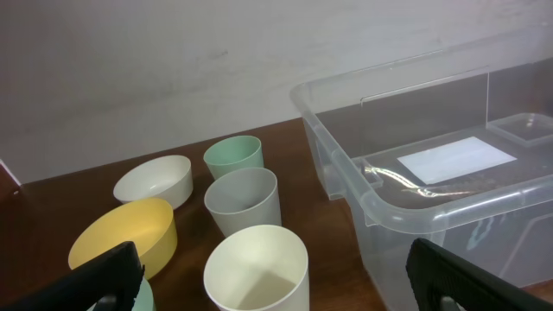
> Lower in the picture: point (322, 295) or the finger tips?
Point (322, 295) is lower in the picture.
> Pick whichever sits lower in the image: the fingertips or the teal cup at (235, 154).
In the image, the fingertips appear lower than the teal cup at (235, 154).
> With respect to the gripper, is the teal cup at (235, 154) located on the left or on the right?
From what I can see, left.
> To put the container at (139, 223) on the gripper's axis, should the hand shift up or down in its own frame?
You'd move down.
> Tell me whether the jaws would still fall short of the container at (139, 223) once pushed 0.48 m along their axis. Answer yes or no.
no
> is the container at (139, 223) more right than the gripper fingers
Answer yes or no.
no
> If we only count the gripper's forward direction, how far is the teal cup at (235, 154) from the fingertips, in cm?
That'd be 29 cm.
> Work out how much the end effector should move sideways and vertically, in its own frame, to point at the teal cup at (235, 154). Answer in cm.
Shift 6 cm to the left and 10 cm down.
